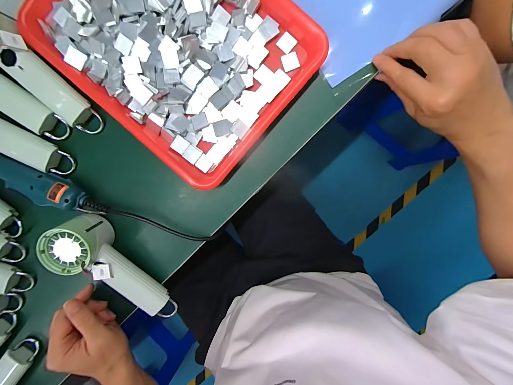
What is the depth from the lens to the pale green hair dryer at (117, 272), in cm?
32.3
